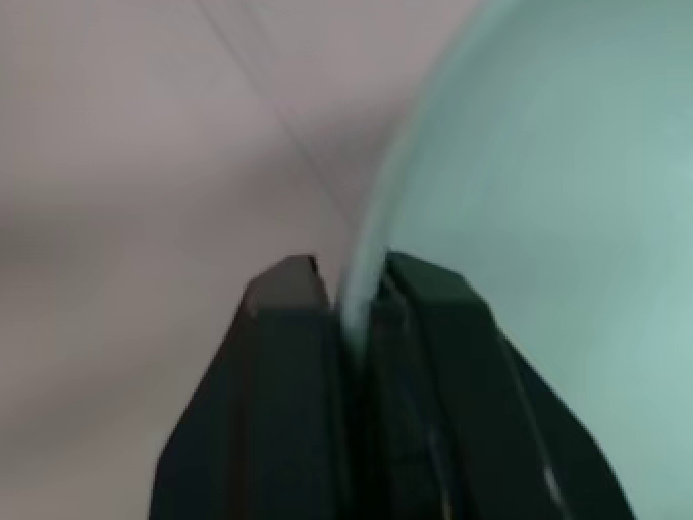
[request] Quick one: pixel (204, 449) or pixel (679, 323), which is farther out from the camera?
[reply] pixel (679, 323)
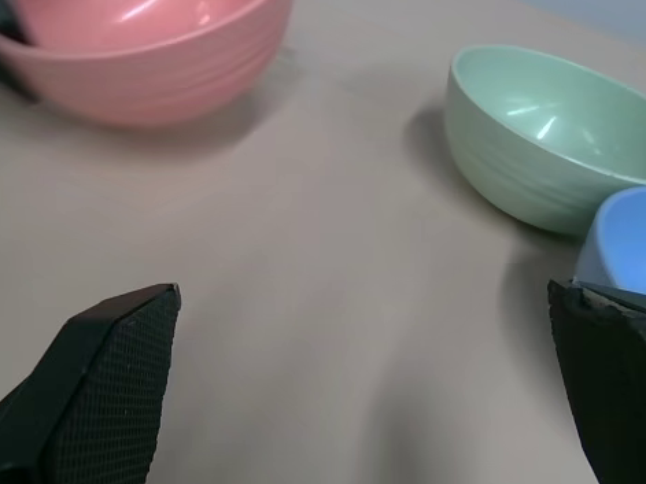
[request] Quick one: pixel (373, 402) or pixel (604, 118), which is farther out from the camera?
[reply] pixel (604, 118)
